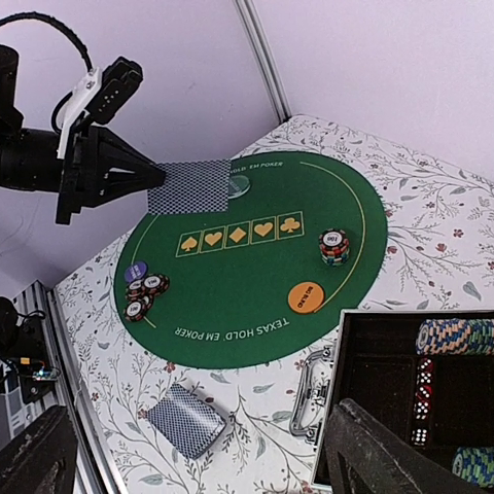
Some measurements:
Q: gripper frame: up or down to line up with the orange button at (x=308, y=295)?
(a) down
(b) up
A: (a) down
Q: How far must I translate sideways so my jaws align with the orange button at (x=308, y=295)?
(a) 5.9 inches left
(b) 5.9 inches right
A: (b) 5.9 inches right
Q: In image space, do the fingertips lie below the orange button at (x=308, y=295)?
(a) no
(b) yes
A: (b) yes
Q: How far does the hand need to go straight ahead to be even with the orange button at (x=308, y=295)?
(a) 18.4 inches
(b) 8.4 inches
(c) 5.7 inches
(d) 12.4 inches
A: (d) 12.4 inches
